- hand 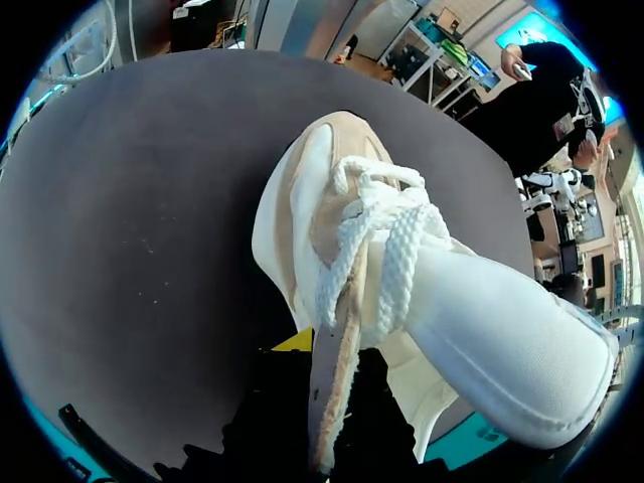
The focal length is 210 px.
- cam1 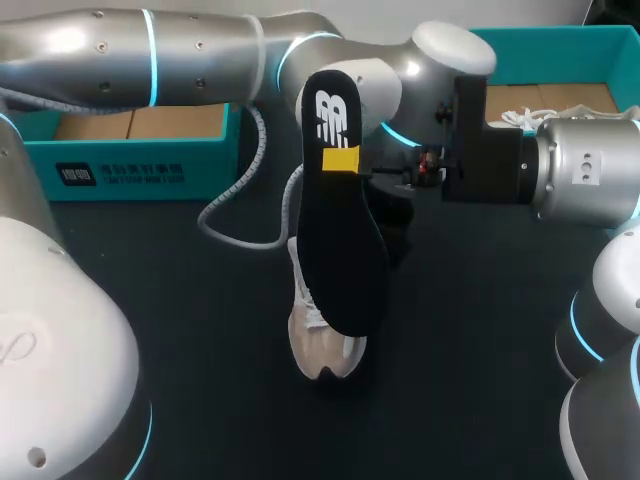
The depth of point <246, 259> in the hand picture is 17 centimetres.
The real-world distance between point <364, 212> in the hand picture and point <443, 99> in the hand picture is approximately 224 centimetres.
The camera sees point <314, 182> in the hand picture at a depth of 10 centimetres.
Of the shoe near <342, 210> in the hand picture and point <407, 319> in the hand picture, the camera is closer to point <407, 319> in the hand picture.
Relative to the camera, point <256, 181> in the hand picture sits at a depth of 19 centimetres.
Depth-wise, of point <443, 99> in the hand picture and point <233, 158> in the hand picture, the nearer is point <233, 158> in the hand picture.
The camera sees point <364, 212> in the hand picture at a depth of 8 centimetres.
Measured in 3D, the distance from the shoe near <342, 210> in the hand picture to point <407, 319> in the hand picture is 5 centimetres.
